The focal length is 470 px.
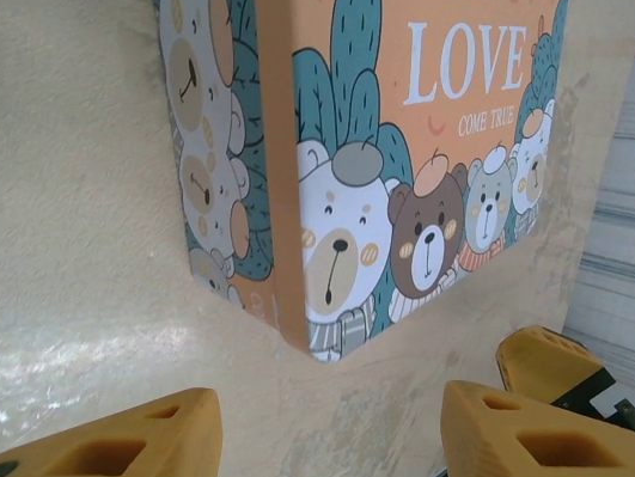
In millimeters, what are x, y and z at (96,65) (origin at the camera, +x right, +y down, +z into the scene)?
(-71, -55, 148)

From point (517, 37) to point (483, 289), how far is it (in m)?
0.265

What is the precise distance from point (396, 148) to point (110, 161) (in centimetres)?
9.7

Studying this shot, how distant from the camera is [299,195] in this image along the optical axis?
0.410ft

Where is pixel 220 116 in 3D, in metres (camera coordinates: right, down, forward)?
(-0.030, -0.038, 0.144)

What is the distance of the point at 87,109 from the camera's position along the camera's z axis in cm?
15.0

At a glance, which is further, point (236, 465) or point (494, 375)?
point (494, 375)

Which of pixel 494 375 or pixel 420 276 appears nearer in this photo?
pixel 420 276

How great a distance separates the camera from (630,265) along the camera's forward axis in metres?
0.632

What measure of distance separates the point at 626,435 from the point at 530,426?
0.043 feet

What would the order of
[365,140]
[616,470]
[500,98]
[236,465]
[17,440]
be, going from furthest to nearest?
[236,465] → [500,98] → [17,440] → [365,140] → [616,470]

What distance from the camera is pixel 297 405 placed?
265 millimetres

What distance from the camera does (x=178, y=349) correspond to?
0.198m

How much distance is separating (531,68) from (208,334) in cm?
18.5

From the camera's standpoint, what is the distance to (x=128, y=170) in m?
0.164

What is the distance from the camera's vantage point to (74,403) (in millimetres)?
172

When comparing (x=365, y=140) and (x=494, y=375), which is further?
(x=494, y=375)

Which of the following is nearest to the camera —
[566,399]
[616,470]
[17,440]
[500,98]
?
[616,470]

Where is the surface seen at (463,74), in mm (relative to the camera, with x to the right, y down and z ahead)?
(52, -59, 165)

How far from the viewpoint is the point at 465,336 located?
16.04 inches

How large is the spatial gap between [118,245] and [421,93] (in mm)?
118

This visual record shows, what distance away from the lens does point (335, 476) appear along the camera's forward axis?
314mm
